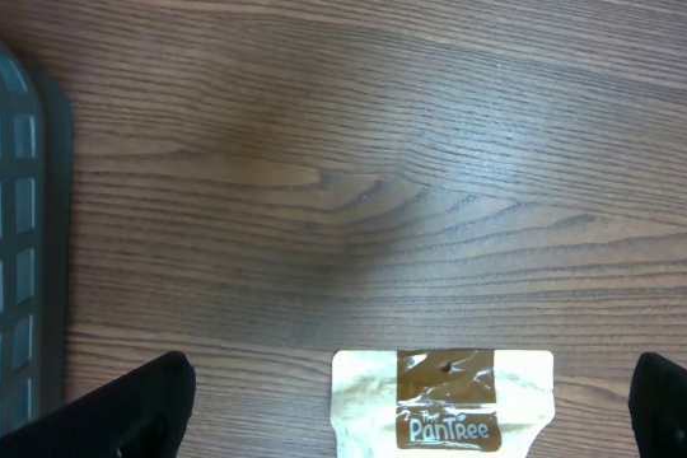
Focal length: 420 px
Q: How far is it from the fingertips to the packet?
A: 20.4cm.
